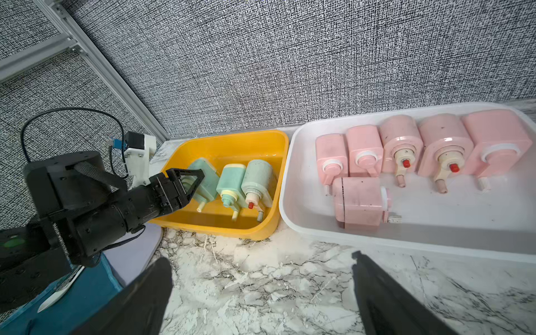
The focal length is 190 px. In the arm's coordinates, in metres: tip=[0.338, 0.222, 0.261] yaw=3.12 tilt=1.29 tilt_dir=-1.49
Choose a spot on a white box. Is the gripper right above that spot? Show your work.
White box: pixel (406, 232)
Spot straight below the gripper: below the picture
Gap right in the picture ≈ 0.156 m
Gap up in the picture ≈ 0.113 m
Picture right, in the arm's axes = (cos(yaw), sin(yaw)) = (cos(3.12), sin(3.12)) = (-1.000, 0.022)
Picture up, in the arm's axes = (-sin(yaw), cos(yaw)) = (-0.022, -1.000)
Move = gap right · picture right + gap up · picture up = 0.156 · (-1.000, 0.022) + 0.113 · (-0.022, -1.000) = (-0.158, -0.110) m
Target = tip + move = (0.338, 0.222) + (-0.158, -0.110) = (0.180, 0.112) m
Distance to move = √((-0.158)² + (-0.110)²) = 0.193 m
Lined up (within 0.02 m)? 0.193 ≥ 0.02, so no
